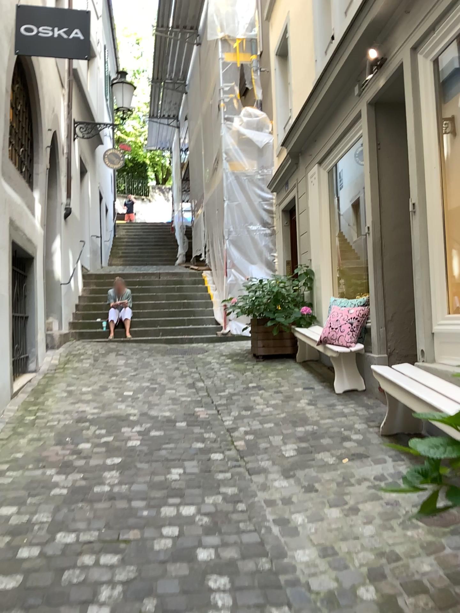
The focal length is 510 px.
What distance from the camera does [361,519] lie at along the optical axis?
2490 millimetres

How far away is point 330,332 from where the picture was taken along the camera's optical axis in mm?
4781

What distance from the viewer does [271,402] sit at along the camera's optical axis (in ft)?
15.1

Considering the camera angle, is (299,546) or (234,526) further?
(234,526)

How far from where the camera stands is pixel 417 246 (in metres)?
3.61

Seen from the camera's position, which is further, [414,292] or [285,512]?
[414,292]

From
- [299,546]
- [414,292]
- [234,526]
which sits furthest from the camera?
[414,292]

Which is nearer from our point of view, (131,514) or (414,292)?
(131,514)

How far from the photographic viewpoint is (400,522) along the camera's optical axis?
244 cm

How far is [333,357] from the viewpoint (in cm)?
480

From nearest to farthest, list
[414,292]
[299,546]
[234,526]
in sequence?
[299,546] < [234,526] < [414,292]

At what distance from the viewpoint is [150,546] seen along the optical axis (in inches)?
90.0

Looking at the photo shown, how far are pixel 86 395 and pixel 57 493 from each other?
221 cm

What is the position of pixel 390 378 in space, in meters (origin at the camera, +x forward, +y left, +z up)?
(3.39, -1.06, -0.49)

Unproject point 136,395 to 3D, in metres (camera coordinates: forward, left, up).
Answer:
(4.97, 0.92, -0.88)

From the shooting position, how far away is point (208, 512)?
262cm

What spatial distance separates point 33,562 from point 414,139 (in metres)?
3.44

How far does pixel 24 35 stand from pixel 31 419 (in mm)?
2998

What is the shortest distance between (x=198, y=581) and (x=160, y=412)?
95.8 inches

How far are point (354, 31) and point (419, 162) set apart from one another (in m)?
1.40

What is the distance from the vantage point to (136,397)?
488cm

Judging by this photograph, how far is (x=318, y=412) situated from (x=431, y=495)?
2688mm

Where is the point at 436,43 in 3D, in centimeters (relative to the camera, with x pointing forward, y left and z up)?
(335, -134, 172)
